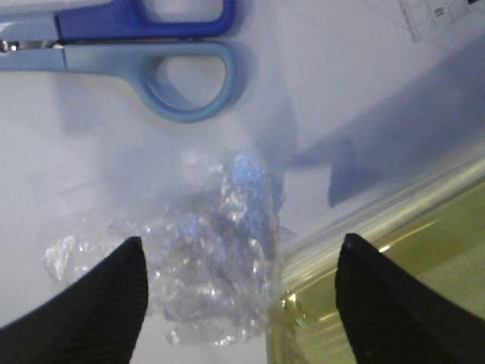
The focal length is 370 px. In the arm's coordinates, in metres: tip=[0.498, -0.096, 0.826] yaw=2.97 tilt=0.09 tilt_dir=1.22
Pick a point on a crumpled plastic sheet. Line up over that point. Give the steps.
Crumpled plastic sheet: pixel (204, 257)
Where the gripper would land: (240, 192)
Gap right in the image ≈ -0.015 m
Gap up in the image ≈ -0.029 m
Image right, in the arm's axes = (cos(yaw), sin(yaw)) = (cos(2.97), sin(2.97)) = (-0.985, 0.171)
Image up, in the arm's axes = (-sin(yaw), cos(yaw)) = (-0.171, -0.985)
Move = gap right × image right + gap up × image up = -0.015 × (-0.985, 0.171) + (-0.029) × (-0.171, -0.985) = (0.020, 0.026) m
New position = tip + move = (0.498, -0.096) + (0.020, 0.026) = (0.518, -0.070) m
Distance to move = √(0.020² + 0.026²) = 0.033 m
Lined up to begin with (within 0.02 m)? 0.033 ≥ 0.02, so no
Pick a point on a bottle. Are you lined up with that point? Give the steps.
Bottle: pixel (447, 262)
Where the gripper would land: (240, 192)
Gap right in the image ≈ 0.088 m
Gap up in the image ≈ -0.031 m
Image right, in the arm's axes = (cos(yaw), sin(yaw)) = (cos(2.97), sin(2.97)) = (-0.985, 0.171)
Image up, in the arm's axes = (-sin(yaw), cos(yaw)) = (-0.171, -0.985)
Move = gap right × image right + gap up × image up = 0.088 × (-0.985, 0.171) + (-0.031) × (-0.171, -0.985) = (-0.081, 0.046) m
New position = tip + move = (0.498, -0.096) + (-0.081, 0.046) = (0.417, -0.050) m
Distance to move = √((-0.081)² + 0.046²) = 0.093 m
Lined up (within 0.02 m)? 0.093 ≥ 0.02, so no
